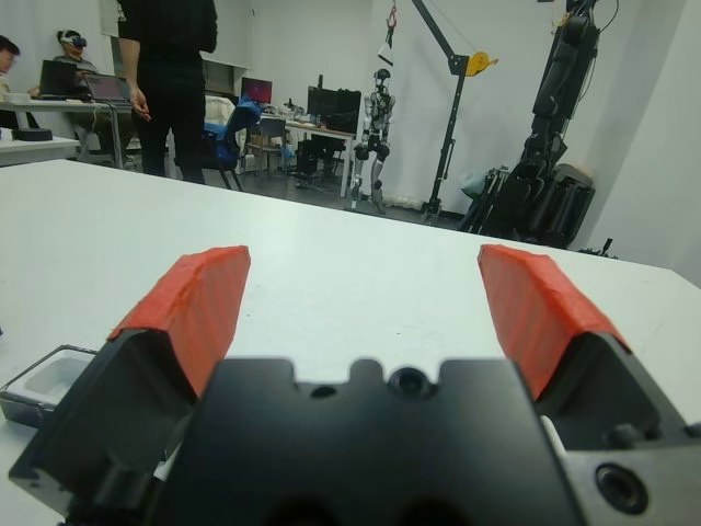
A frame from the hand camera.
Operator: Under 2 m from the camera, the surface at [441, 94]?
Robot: no
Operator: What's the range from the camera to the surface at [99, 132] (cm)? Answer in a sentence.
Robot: The camera is separated from the surface at [99, 132] by 288.6 cm.
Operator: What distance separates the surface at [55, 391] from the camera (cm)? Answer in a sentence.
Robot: In camera coordinates, the surface at [55, 391] has a depth of 19.6 cm.
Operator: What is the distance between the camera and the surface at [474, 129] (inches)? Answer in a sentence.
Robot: From the viewpoint of this photo, the surface at [474, 129] is 121.3 in away.
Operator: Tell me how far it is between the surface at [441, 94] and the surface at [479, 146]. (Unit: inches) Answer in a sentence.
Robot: A string stretched from the surface at [441, 94] to the surface at [479, 146] would measure 23.1 in.
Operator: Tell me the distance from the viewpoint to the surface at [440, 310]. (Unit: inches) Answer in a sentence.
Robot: The surface at [440, 310] appears at a camera distance of 14.7 in.
